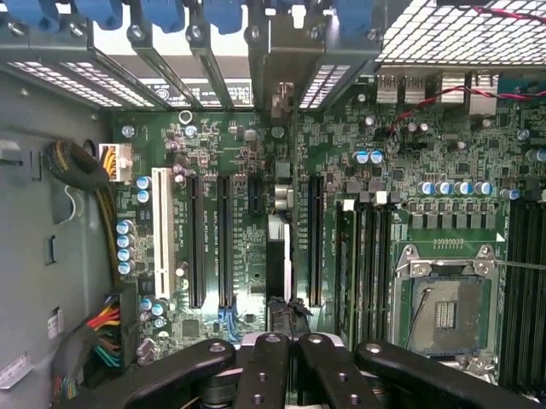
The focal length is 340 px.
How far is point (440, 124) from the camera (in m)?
0.229
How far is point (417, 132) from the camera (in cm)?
22.3
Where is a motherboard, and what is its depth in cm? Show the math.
Location: (368, 217)
Opposite edges: (117, 219), (507, 225)
Size in pixels = √((507 - 117)² + (225 - 219)²) = 390 px
True size ≈ 27.3 cm
Distance = focal length × true size / size in pixels = 340 × 27.3 / 390 = 23.8 cm
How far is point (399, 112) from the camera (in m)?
0.227
